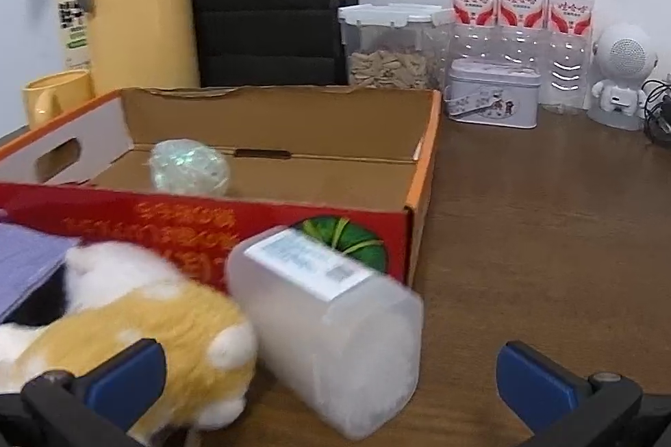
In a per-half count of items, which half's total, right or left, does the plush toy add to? Left.
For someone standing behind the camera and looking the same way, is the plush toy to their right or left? Left.
